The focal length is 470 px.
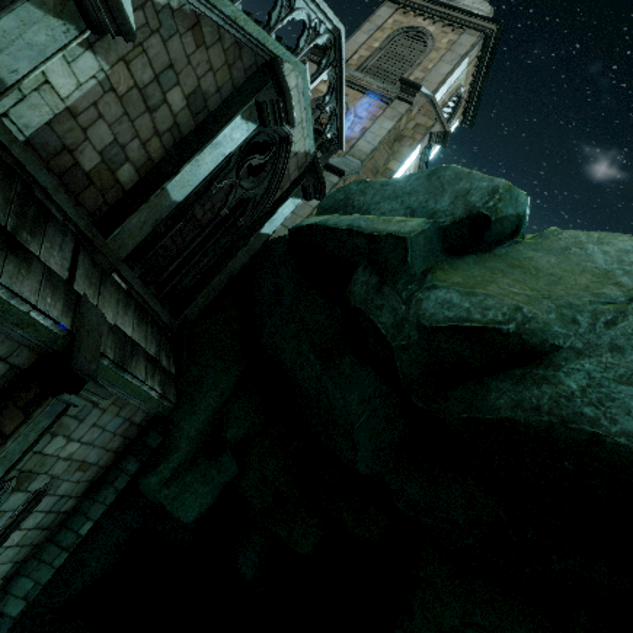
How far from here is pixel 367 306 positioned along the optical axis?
7569 millimetres

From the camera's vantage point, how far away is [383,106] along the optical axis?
17.1 m

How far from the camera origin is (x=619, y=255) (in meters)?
6.91

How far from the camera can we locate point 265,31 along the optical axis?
7.62 m

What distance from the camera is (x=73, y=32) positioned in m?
4.74

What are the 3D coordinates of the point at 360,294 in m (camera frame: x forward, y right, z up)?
(7.70, 0.72, 0.39)

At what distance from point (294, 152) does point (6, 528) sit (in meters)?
8.99

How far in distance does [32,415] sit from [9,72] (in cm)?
399

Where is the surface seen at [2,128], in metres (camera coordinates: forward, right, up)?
(4.69, -3.30, 1.98)

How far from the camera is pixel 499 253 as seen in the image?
7.46 metres

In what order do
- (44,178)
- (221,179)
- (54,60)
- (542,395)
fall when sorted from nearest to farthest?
(54,60)
(44,178)
(542,395)
(221,179)

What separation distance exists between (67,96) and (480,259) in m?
6.25

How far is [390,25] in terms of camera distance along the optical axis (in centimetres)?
2008

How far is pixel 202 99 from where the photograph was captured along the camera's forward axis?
740 centimetres

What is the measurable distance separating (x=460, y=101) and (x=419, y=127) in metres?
5.70

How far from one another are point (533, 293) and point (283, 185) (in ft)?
20.8

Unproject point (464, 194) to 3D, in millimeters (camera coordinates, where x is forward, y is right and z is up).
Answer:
(7494, 2408, 2012)

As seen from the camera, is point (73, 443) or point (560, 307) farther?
point (73, 443)

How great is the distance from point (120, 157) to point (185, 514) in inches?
292

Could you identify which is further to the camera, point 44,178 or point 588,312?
point 588,312

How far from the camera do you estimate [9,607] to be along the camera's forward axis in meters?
8.75

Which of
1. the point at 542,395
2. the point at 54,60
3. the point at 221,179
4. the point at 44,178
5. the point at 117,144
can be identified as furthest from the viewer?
the point at 221,179

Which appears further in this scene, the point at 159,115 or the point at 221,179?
the point at 221,179
